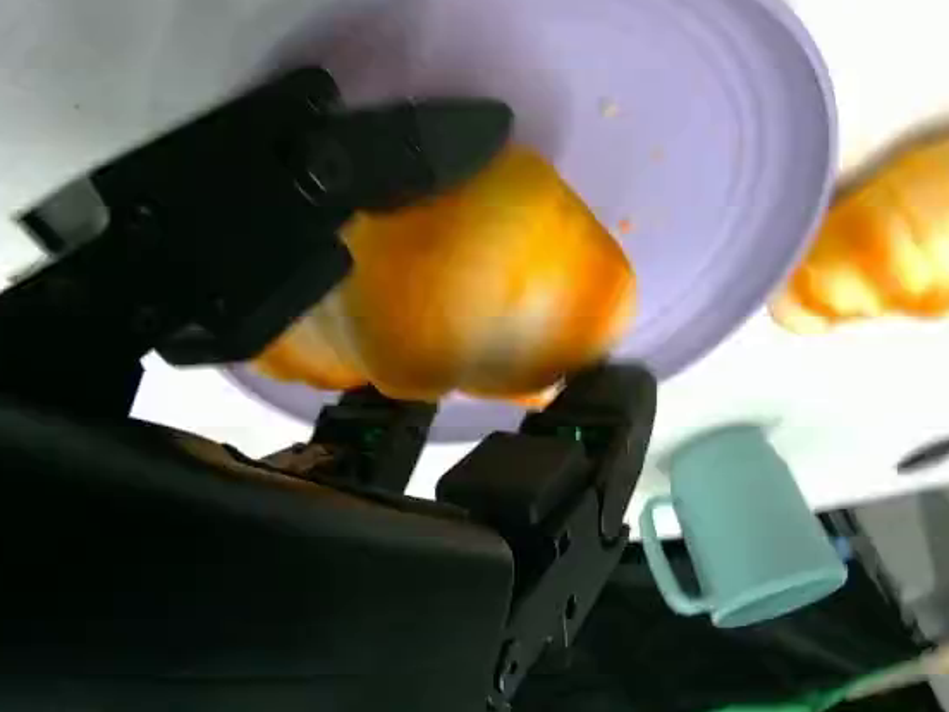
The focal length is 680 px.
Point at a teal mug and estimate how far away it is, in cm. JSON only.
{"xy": [741, 535], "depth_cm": 36.3}
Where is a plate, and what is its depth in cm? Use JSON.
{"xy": [698, 114], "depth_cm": 19.6}
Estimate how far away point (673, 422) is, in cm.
37.4
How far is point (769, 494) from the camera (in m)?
0.373
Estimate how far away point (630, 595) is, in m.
0.891
